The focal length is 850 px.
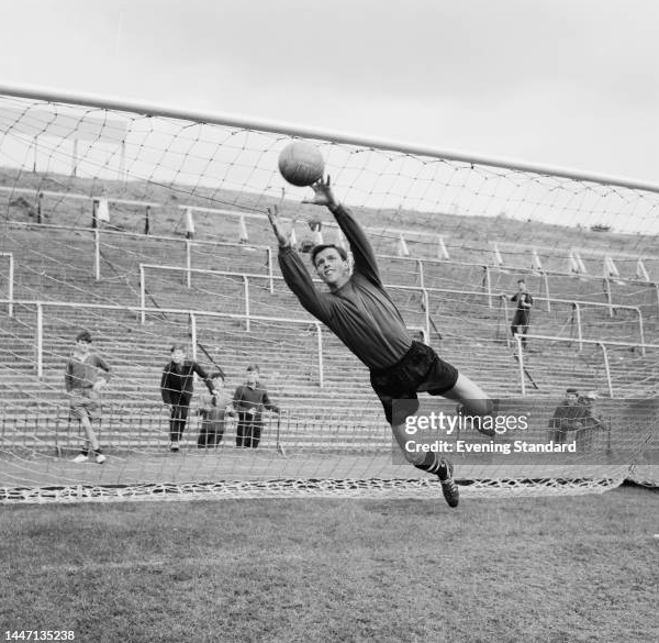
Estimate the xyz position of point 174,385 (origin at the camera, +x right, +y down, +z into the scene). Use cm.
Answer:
(-206, 84, 1132)

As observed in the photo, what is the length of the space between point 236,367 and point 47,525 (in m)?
5.21

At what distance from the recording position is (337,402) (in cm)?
1416

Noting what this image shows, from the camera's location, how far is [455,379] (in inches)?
264

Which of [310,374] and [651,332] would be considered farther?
[651,332]

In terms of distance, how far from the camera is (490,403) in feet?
23.0

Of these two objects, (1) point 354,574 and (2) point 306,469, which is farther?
(2) point 306,469

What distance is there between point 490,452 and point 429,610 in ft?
14.6

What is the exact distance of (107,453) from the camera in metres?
10.8

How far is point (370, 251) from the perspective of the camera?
6543mm

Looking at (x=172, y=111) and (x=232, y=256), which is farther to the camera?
(x=232, y=256)

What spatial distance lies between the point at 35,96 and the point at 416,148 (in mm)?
3236

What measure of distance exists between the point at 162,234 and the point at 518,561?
14.0 meters

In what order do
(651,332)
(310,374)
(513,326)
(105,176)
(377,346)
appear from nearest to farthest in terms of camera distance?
(377,346) < (105,176) < (310,374) < (513,326) < (651,332)

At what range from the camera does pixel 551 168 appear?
8.18 meters

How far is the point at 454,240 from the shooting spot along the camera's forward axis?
24385mm

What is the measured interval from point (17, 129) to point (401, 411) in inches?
160

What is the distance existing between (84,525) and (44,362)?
348 centimetres

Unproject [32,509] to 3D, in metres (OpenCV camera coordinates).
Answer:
(-3.89, 2.46, 11.19)

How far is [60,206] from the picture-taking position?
20.8 m

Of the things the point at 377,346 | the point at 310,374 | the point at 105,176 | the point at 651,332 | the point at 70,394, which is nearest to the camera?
the point at 377,346

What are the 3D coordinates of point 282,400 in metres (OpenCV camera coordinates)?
(-0.75, 1.27, 13.70)

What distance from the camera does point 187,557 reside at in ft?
31.6
